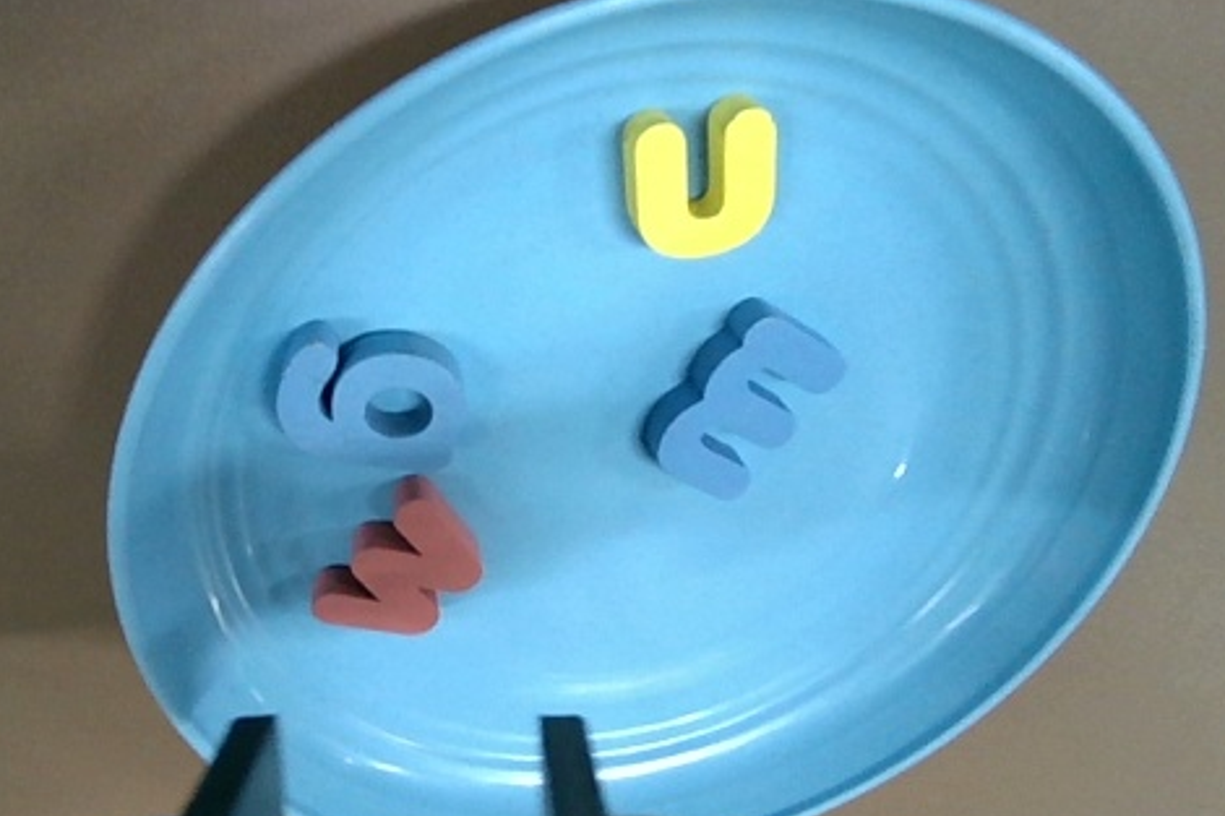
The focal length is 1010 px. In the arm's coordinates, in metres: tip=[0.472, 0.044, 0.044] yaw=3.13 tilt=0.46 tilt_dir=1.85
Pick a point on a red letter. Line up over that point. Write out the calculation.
Red letter: pixel (405, 572)
Going straight down, the gripper lands at: (388, 599)
Error right in the image ≈ 0.003 m
Error up in the image ≈ 0.006 m
Image right, in the arm's axes = (cos(yaw), sin(yaw)) = (cos(3.13), sin(3.13)) = (-1.000, 0.012)
Image up, in the arm's axes = (-sin(yaw), cos(yaw)) = (-0.012, -1.000)
Move = error right × image right + error up × image up = 0.003 × (-1.000, 0.012) + 0.006 × (-0.012, -1.000) = (-0.003, -0.006) m
New position = tip + move = (0.472, 0.044) + (-0.003, -0.006) = (0.469, 0.038) m
Distance to move = √((-0.003)² + (-0.006)²) = 0.007 m
Lined up before the move (within 0.02 m)? 0.007 < 0.02, so yes
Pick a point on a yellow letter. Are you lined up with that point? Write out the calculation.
Yellow letter: pixel (694, 233)
Going straight down, the gripper lands at: (388, 599)
Error right in the image ≈ 0.053 m
Error up in the image ≈ 0.073 m
Image right, in the arm's axes = (cos(yaw), sin(yaw)) = (cos(3.13), sin(3.13)) = (-1.000, 0.012)
Image up, in the arm's axes = (-sin(yaw), cos(yaw)) = (-0.012, -1.000)
Move = error right × image right + error up × image up = 0.053 × (-1.000, 0.012) + 0.073 × (-0.012, -1.000) = (-0.054, -0.072) m
New position = tip + move = (0.472, 0.044) + (-0.054, -0.072) = (0.418, -0.028) m
Distance to move = √((-0.054)² + (-0.072)²) = 0.090 m
Lined up (within 0.02 m)? 0.090 ≥ 0.02, so no
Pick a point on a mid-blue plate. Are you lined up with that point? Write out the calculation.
Mid-blue plate: pixel (939, 603)
Going straight down, the gripper lands at: (388, 599)
Error right in the image ≈ 0.119 m
Error up in the image ≈ -0.019 m
Image right, in the arm's axes = (cos(yaw), sin(yaw)) = (cos(3.13), sin(3.13)) = (-1.000, 0.012)
Image up, in the arm's axes = (-sin(yaw), cos(yaw)) = (-0.012, -1.000)
Move = error right × image right + error up × image up = 0.119 × (-1.000, 0.012) + (-0.019) × (-0.012, -1.000) = (-0.119, 0.020) m
New position = tip + move = (0.472, 0.044) + (-0.119, 0.020) = (0.353, 0.064) m
Distance to move = √((-0.119)² + 0.020²) = 0.121 m
Lined up (within 0.02 m)? 0.121 ≥ 0.02, so no
